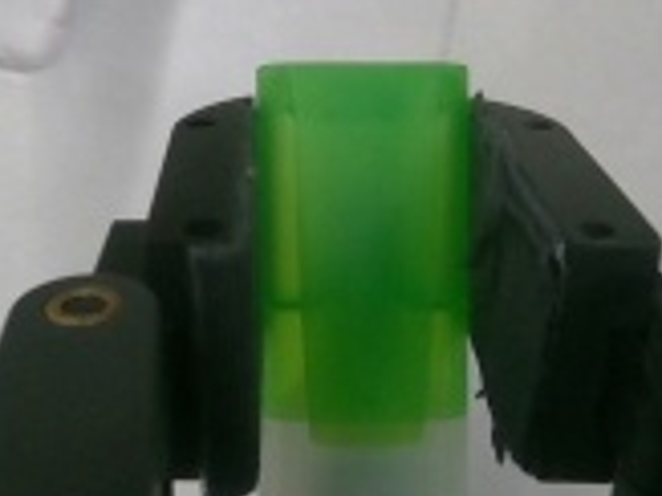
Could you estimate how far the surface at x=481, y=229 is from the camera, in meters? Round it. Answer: Roughly 0.10 m
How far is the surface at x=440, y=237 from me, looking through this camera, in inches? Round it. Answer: Roughly 4 in
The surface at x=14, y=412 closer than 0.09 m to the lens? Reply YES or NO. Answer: YES
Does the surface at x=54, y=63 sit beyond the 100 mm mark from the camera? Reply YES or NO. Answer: YES
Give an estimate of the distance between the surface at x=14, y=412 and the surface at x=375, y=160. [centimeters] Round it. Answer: Roughly 5 cm
